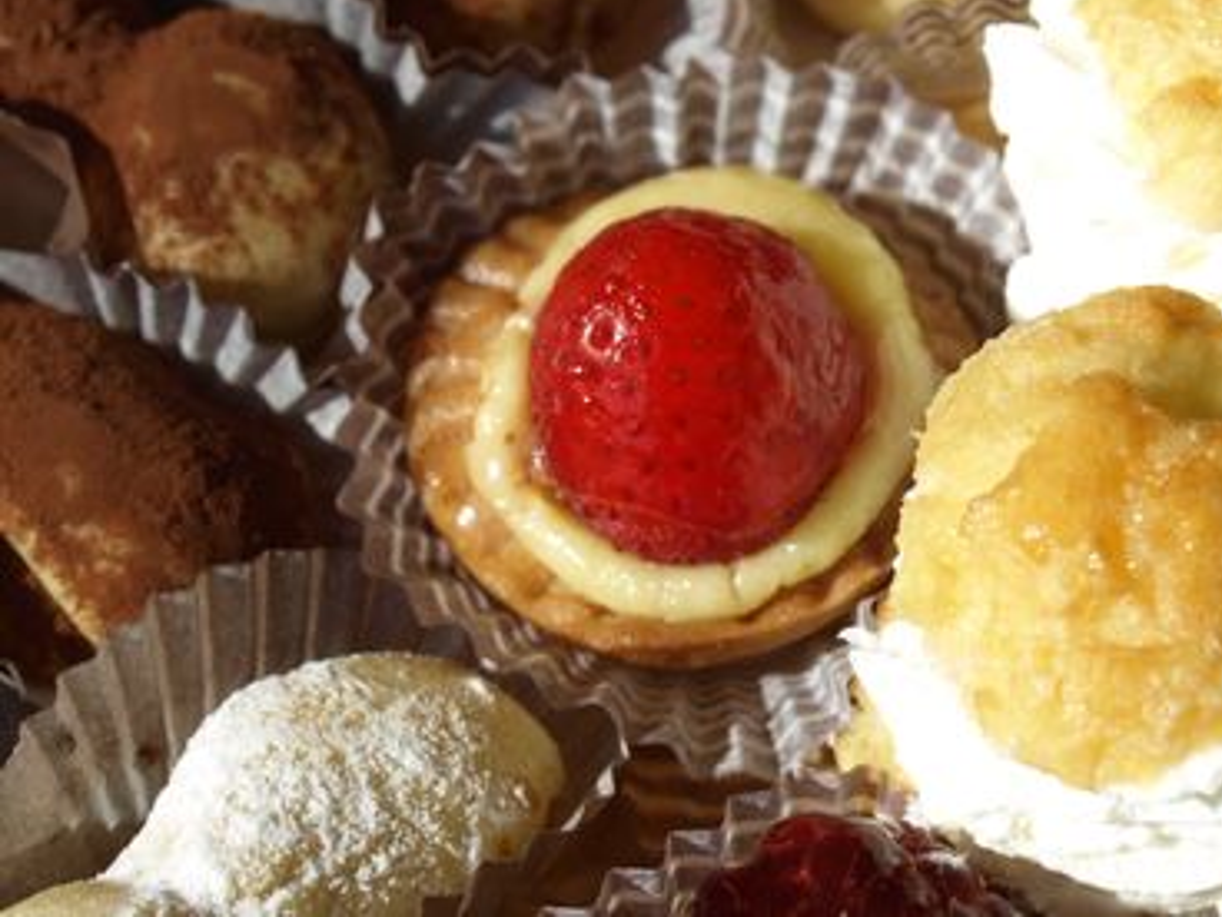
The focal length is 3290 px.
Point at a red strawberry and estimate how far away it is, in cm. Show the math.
Pixel: (692, 387)
Edges: (689, 210), (695, 559)
Apparent span = √((695 - 689)² + (559 - 210)²) = 349 px
Physical span ≈ 2.7 cm
Depth = focal length · physical span / apparent span = 3290 · 2.7 / 349 = 25.5 cm
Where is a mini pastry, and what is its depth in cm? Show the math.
Pixel: (672, 416)
Edges: (420, 483), (964, 337)
Apparent span = √((964 - 420)² + (483 - 337)²) = 563 px
Physical span ≈ 4.4 cm
Depth = focal length · physical span / apparent span = 3290 · 4.4 / 563 = 25.7 cm
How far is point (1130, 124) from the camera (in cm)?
23.9
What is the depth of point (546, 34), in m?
0.29
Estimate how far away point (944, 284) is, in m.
0.28
